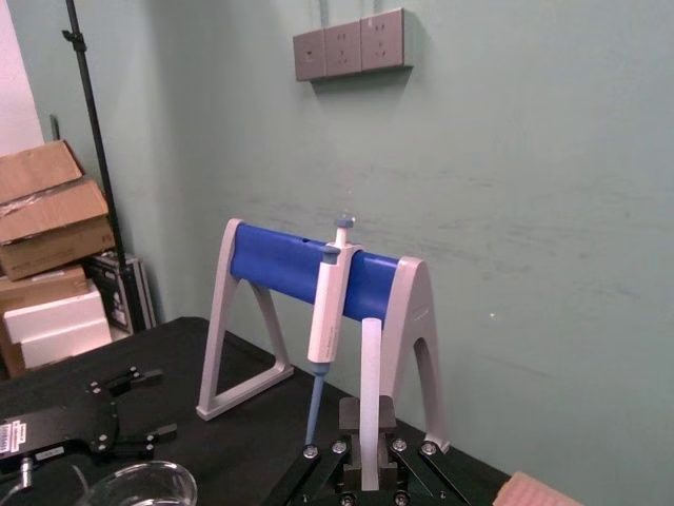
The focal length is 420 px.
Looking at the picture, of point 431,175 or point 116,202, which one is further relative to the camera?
point 116,202

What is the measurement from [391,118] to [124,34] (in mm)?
1071

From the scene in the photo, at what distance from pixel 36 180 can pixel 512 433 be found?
174.6 centimetres

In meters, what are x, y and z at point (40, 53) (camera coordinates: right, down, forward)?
(-1.381, -0.949, 1.890)

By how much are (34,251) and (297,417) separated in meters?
1.493

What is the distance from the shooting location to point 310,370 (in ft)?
3.626

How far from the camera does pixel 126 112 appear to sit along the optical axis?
56.87 inches

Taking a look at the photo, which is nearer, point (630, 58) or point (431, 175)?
point (630, 58)

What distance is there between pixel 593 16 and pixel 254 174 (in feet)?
2.554

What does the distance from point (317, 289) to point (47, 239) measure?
1.597 metres

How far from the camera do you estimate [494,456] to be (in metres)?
0.819

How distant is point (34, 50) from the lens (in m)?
1.927

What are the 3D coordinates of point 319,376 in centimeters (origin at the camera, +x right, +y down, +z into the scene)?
(-2.2, 12.2, 43.2)

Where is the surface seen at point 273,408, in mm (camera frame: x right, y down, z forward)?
(-99, 218, 606)

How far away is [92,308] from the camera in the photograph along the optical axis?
1.595 meters

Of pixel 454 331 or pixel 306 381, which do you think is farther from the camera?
pixel 454 331

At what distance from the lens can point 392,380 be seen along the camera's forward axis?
387mm

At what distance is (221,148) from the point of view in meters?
1.140

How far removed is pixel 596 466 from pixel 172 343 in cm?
78.4

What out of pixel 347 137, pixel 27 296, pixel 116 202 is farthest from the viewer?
pixel 116 202

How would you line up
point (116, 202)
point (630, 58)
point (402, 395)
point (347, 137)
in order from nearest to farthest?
point (630, 58), point (347, 137), point (402, 395), point (116, 202)

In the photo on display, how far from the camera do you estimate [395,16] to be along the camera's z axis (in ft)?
2.223

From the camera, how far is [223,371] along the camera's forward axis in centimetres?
70.5
